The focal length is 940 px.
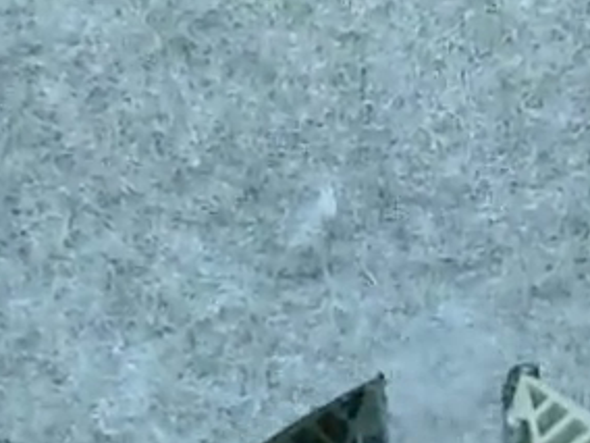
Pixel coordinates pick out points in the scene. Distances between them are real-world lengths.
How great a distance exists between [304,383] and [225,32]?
61 mm

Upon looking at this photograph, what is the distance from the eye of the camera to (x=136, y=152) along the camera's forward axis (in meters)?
0.17

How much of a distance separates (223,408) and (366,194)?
0.146ft

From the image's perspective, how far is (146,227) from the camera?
16.8 cm

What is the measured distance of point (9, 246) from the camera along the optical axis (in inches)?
6.83

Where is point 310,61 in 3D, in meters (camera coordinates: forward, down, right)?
(0.161, -0.027, 0.003)

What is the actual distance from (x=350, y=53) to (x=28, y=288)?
7.0cm

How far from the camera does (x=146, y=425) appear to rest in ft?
0.55

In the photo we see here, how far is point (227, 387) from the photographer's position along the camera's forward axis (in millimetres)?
163

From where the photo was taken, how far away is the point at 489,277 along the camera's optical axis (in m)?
0.15

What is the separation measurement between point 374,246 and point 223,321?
30 mm

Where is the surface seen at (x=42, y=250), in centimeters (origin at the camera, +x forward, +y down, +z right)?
(17.2, 0.5, -4.4)

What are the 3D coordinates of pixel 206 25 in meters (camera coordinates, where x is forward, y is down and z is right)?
(0.166, -0.033, -0.015)

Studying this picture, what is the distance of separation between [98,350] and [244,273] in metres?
0.03

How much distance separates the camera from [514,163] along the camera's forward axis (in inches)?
5.95

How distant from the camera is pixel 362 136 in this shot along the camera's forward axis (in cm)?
15.8

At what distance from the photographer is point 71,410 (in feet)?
0.56
